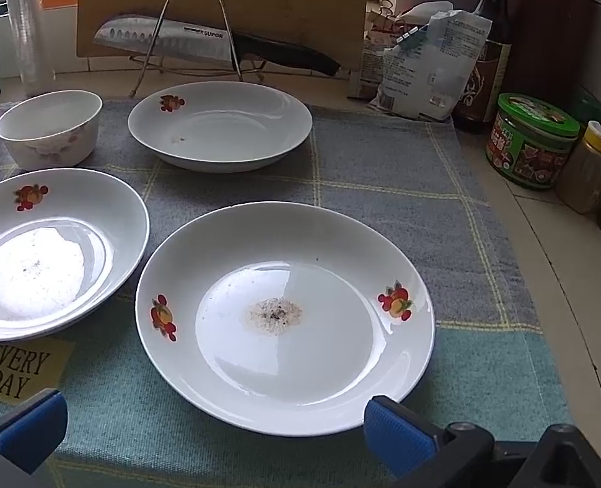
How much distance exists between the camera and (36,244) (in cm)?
31.0

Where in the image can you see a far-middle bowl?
(49, 128)

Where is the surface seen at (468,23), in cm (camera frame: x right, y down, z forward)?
(20.8, -26.1, 47.7)

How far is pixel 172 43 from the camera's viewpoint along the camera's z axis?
0.500m

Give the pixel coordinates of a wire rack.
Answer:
[160,26]

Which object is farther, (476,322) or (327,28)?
(327,28)

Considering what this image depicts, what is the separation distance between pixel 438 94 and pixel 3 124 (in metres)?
0.485

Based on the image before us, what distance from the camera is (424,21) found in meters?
0.541

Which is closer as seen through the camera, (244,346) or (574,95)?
(244,346)

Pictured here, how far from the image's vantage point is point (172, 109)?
47.6 centimetres

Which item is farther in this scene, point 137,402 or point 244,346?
point 244,346

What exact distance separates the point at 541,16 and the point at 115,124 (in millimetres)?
538

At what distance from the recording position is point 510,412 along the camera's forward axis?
27.1 centimetres

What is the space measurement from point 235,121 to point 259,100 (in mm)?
37

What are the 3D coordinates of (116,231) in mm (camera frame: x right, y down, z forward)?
(-135, -10, 321)

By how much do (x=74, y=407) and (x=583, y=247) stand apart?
485mm

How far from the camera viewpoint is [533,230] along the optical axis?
1.413 feet

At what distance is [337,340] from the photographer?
0.285 metres

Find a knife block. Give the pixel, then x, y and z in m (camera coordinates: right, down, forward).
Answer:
[556, 25], at (0.335, -0.278, 0.471)

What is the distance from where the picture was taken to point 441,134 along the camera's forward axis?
0.531m
